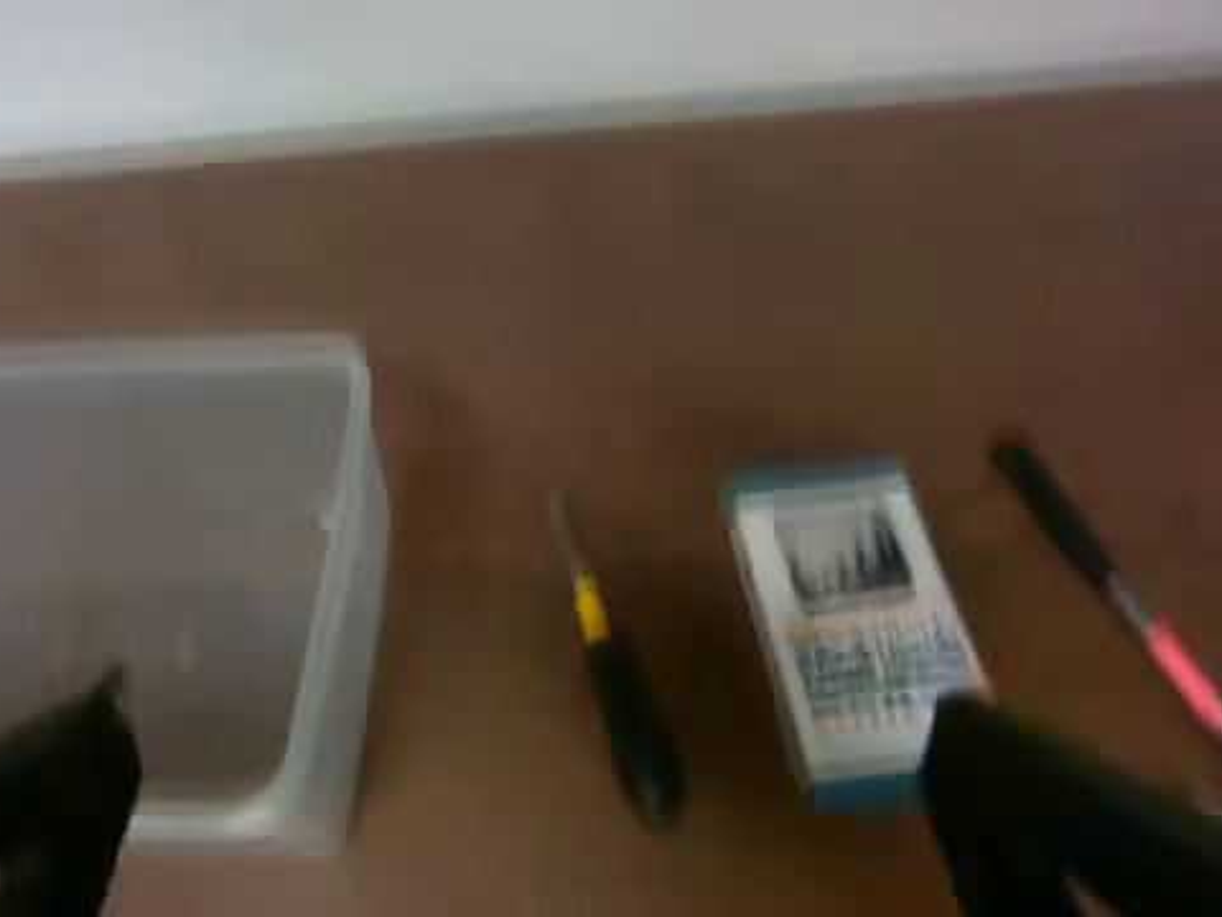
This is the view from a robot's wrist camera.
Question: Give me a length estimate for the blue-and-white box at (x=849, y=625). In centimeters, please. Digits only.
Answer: 14.3

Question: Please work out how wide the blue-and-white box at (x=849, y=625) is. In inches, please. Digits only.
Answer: 3.0

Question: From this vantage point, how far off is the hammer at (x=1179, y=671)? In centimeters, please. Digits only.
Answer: 32.5

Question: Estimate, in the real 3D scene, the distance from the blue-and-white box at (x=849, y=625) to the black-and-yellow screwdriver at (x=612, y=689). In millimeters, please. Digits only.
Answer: 97

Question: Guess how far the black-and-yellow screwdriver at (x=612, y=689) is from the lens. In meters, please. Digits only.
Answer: 0.334

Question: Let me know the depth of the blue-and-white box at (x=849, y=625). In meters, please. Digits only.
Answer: 0.324

